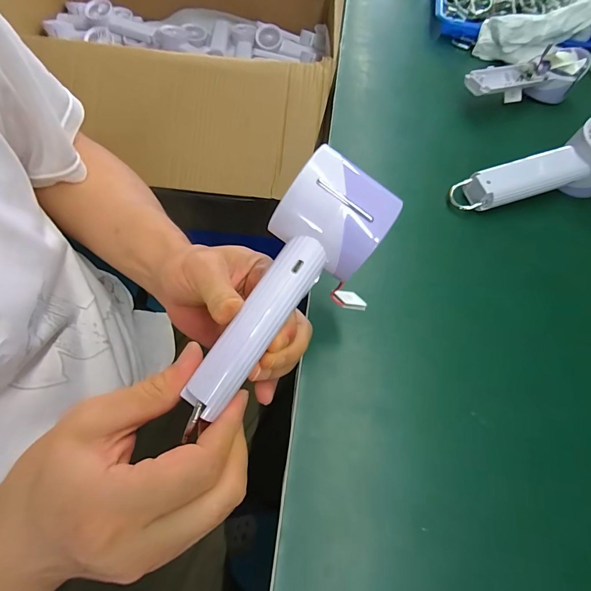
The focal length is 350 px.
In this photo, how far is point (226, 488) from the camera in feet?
0.576

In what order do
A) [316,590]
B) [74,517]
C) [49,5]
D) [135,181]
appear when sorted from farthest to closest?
[49,5] > [135,181] > [316,590] > [74,517]

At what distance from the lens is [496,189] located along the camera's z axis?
349mm

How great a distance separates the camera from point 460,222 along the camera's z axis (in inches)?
14.35

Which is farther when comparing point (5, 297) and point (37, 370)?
point (37, 370)

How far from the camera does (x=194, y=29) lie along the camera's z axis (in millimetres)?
839

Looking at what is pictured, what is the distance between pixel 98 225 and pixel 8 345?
134mm

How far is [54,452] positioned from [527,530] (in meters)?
0.286

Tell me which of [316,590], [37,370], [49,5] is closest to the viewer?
[316,590]

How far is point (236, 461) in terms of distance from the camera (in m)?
0.185

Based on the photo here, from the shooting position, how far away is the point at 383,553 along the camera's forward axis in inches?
8.46

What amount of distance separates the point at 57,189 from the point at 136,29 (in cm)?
72.5

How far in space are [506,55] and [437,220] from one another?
0.366 metres

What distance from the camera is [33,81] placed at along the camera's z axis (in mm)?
243

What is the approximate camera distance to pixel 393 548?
216mm

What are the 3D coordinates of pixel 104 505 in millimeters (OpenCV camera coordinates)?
(-80, 87, 144)

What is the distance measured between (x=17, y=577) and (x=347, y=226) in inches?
9.23

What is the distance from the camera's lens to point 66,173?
309mm

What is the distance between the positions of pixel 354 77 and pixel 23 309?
497 millimetres

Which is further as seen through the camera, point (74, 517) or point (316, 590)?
point (316, 590)

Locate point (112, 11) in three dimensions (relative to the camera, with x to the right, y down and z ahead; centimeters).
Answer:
(-43.2, -67.1, 79.6)

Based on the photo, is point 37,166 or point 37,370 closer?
point 37,370

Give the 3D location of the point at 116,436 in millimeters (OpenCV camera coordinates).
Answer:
(-94, 74, 181)
